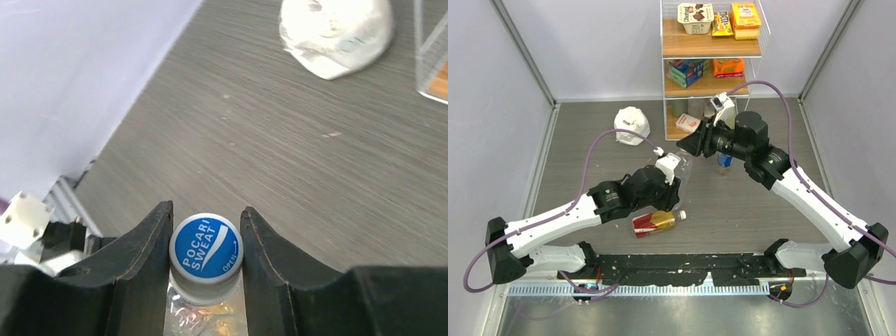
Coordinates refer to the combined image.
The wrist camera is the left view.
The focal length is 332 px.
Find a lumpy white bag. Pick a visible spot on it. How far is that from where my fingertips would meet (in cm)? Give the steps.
Where the fingertips would meet: pixel (206, 211), depth ≈ 14.9 cm
Lumpy white bag: pixel (337, 20), depth ≈ 40.0 cm
Forward = object depth - fingertip depth = 40.0 - 14.9 = 25.1 cm
Right of the fingertips ≈ 15.4 cm
Down from the fingertips ≈ -20.2 cm
Total distance = sqrt(forward^2 + right^2 + down^2) = sqrt(25.1^2 + 15.4^2 + (-20.2)^2) = 35.7 cm
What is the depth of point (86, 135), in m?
0.77
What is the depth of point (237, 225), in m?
0.49
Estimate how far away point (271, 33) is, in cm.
57.6
